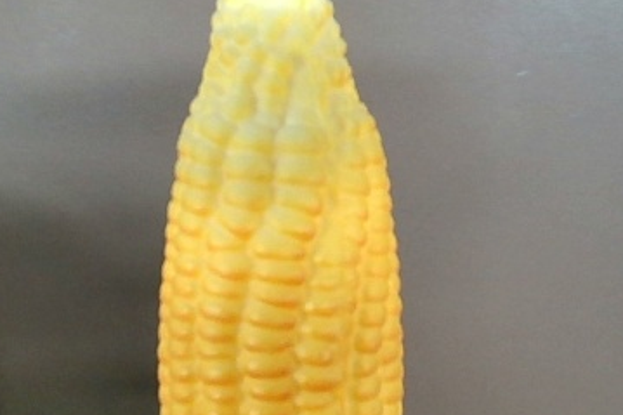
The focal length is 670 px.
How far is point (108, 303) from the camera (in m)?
0.405
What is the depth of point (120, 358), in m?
0.414
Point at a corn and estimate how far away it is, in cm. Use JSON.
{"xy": [281, 306], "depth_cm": 10.7}
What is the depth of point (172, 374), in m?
0.115
